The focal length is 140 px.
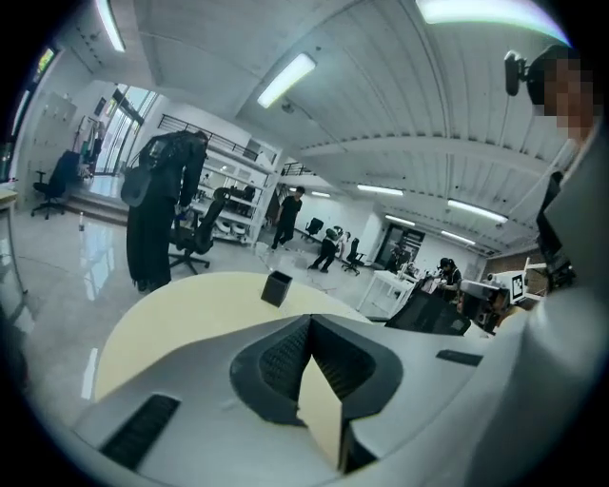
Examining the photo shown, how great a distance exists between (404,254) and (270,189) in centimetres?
496.4

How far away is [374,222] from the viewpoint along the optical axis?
4695mm

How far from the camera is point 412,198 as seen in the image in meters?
3.422

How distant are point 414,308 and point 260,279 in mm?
1092

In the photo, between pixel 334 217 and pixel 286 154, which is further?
pixel 334 217

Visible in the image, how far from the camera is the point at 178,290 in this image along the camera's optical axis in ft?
1.260

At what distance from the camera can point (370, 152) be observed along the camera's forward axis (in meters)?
2.478

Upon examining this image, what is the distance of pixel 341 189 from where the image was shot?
4685 millimetres

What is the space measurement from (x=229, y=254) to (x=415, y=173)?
4.058 metres

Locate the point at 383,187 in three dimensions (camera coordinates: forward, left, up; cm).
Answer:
(300.4, -177.4, 124.1)

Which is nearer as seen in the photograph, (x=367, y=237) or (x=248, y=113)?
(x=248, y=113)

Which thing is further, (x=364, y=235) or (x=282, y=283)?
(x=364, y=235)

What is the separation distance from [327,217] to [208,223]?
437.8 cm

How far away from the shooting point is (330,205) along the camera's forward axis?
5282 mm

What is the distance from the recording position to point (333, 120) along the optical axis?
1.986 metres

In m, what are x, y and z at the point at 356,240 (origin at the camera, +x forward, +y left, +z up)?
(4.567, -1.597, 0.030)

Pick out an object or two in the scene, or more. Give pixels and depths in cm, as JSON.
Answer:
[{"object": "pen holder", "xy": [277, 287], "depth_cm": 54.9}]

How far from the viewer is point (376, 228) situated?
480.3cm
